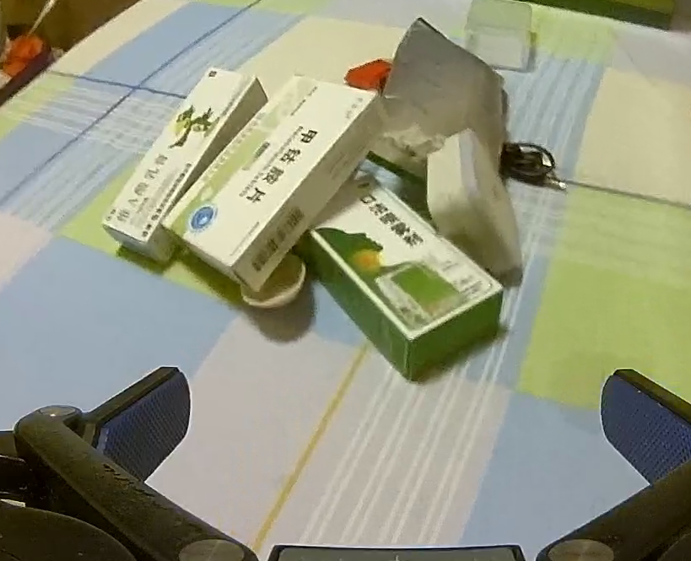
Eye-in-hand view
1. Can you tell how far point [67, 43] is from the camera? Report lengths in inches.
Estimated at 46.3 inches.
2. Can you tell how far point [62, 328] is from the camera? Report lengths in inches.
Estimated at 12.8 inches.
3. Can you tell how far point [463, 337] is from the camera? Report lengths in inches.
Estimated at 11.7 inches.
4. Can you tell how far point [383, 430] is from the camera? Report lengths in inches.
Estimated at 10.9 inches.
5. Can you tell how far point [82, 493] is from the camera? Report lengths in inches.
Estimated at 2.8 inches.
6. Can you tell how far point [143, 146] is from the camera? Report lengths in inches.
Estimated at 17.5 inches.
